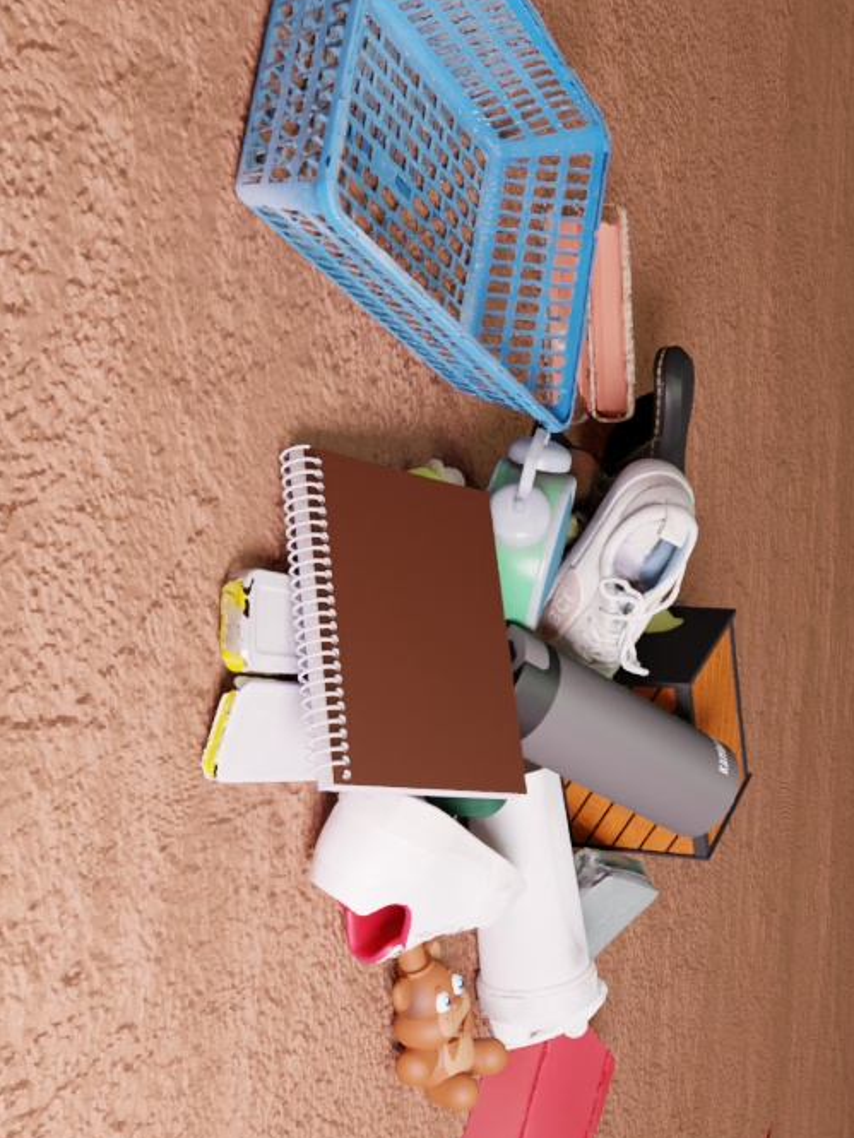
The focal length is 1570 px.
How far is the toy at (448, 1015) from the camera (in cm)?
111.3
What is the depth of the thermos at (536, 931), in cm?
121.9
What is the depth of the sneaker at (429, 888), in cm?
105.7
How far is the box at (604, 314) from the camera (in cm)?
131.8
